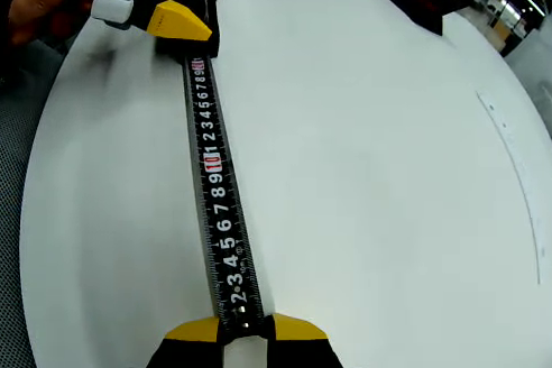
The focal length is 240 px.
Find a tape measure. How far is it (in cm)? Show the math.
Location: (227, 249)
Edge pixels: (197, 200), (238, 192)
Size in the image = √((238 − 197)² + (200 − 192)²) = 42 px
Actual size ≈ 2.2 cm
Depth = focal length × actual size / size in the image = 240 × 2.2 / 42 = 12.6 cm
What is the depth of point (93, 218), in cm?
14.4
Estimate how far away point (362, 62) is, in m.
0.19
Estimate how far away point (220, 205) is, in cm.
12.4
